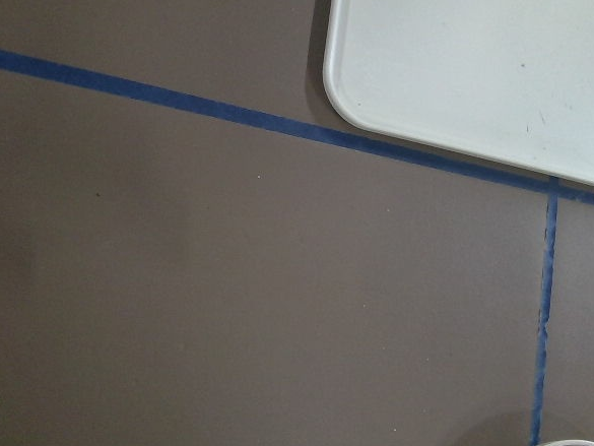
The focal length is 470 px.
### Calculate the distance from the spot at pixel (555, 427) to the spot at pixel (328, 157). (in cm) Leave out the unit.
27

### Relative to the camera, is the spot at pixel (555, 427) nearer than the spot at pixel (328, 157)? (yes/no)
no

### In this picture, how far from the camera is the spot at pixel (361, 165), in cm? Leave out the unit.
30

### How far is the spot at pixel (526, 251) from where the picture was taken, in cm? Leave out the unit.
35

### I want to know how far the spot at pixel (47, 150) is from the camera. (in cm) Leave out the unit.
24

